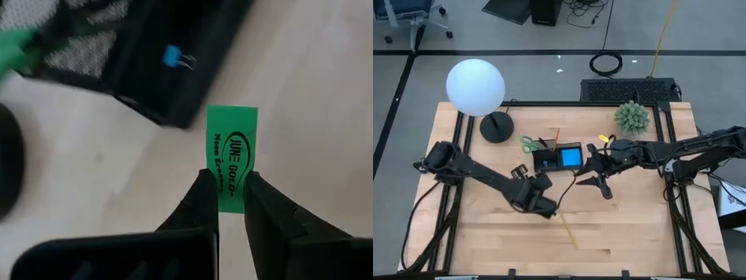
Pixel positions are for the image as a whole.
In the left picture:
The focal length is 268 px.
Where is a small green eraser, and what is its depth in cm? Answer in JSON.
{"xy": [232, 151], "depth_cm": 10.4}
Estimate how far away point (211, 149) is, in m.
0.105
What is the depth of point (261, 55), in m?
0.195
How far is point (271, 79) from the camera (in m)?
0.192
